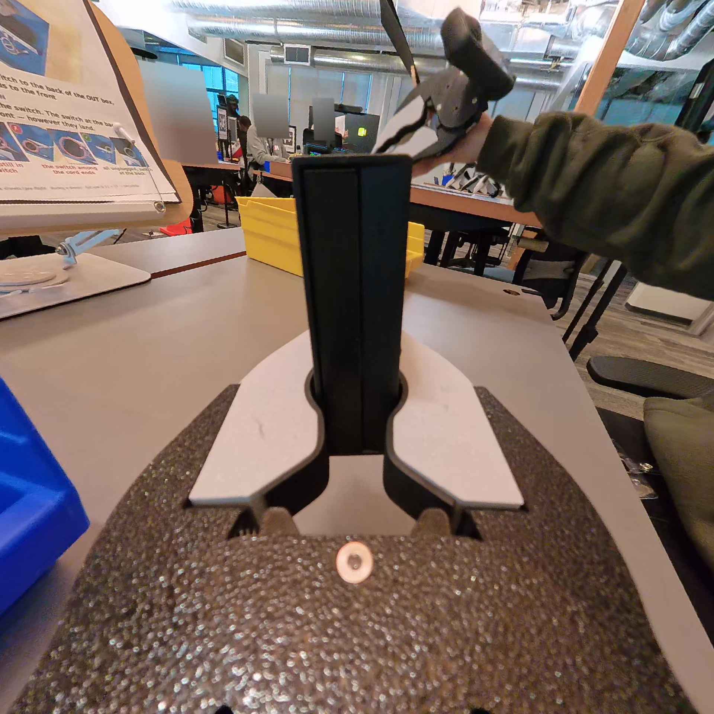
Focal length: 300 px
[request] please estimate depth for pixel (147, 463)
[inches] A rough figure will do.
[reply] 7 inches.
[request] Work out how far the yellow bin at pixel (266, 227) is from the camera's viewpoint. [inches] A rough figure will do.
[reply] 20 inches.
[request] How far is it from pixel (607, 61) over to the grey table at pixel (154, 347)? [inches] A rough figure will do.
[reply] 174 inches.
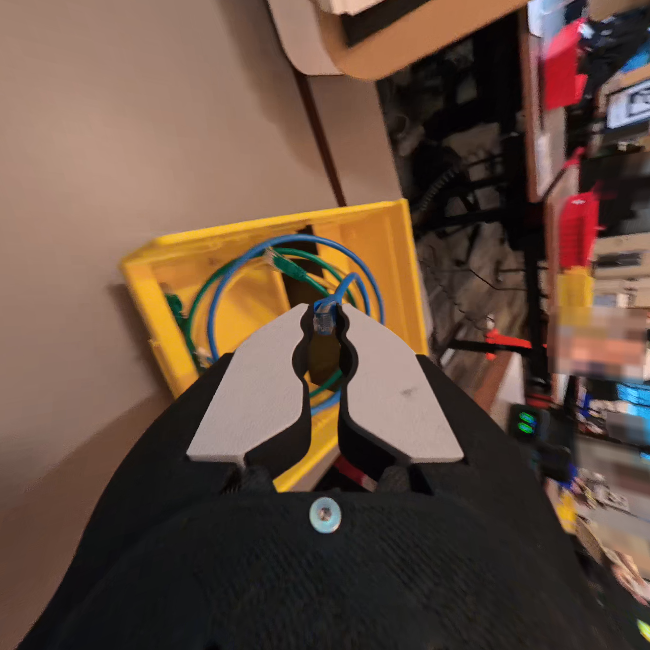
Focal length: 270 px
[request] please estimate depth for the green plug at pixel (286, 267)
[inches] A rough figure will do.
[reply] 11 inches.
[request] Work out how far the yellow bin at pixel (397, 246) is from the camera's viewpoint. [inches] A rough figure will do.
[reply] 14 inches.
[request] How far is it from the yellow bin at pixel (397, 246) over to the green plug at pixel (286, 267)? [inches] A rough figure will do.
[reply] 6 inches.
